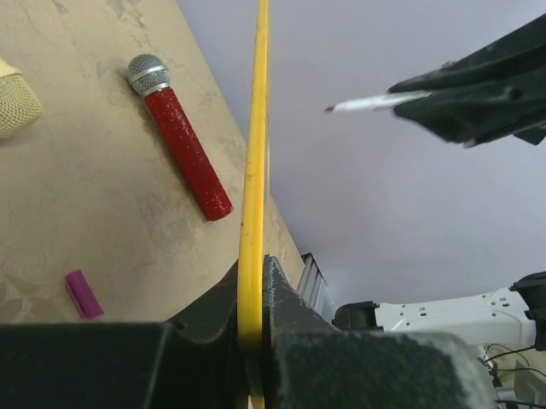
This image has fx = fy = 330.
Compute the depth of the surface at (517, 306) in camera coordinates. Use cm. 43.7 cm
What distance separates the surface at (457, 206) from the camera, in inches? 27.2 in
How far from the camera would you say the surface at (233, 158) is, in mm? 630 mm
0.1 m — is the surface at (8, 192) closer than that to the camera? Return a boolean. false
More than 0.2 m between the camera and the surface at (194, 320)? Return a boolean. false
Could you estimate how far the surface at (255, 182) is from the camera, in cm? 10.1 cm
